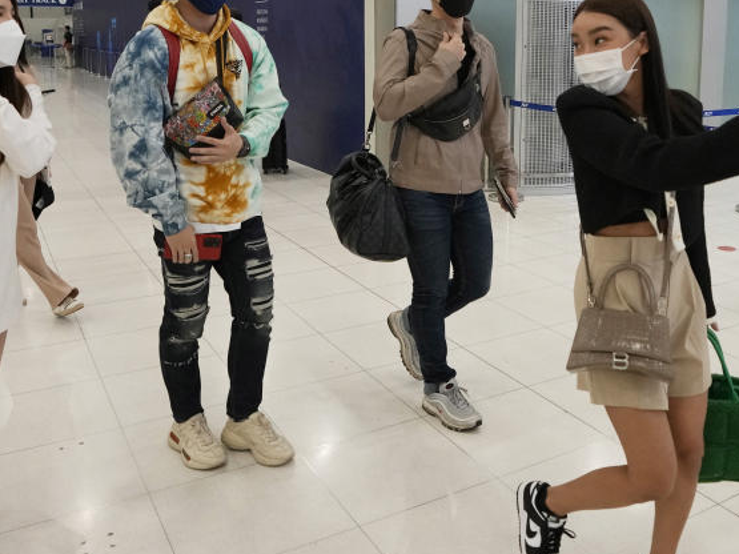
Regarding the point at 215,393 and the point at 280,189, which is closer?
the point at 215,393

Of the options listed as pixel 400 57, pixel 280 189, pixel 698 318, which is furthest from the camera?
pixel 280 189

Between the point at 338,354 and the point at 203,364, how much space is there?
599 mm

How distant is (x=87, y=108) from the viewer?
1524cm

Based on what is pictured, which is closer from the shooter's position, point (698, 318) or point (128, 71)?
point (698, 318)

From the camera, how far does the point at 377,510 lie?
239 cm

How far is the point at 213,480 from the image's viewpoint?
2540 mm

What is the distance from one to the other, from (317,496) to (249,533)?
27cm

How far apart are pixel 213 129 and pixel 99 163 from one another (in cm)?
754

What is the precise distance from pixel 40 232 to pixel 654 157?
5.36 meters

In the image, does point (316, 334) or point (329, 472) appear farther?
point (316, 334)

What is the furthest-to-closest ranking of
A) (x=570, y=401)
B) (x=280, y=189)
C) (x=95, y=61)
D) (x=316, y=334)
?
(x=95, y=61) > (x=280, y=189) > (x=316, y=334) > (x=570, y=401)

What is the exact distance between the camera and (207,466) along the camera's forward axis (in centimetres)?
256

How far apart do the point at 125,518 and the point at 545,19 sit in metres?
6.00

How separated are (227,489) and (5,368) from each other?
57.8 inches

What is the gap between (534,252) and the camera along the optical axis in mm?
5414

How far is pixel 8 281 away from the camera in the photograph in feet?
5.88

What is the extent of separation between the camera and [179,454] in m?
2.69

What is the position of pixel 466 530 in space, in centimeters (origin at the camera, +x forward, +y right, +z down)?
(230, 27, 71)

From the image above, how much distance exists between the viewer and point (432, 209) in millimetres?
2660

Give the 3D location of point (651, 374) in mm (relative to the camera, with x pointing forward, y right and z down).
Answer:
(1579, 533, 185)

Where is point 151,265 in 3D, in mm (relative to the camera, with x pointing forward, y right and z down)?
(5054, -1386, -72)

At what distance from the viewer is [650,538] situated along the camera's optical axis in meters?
2.29
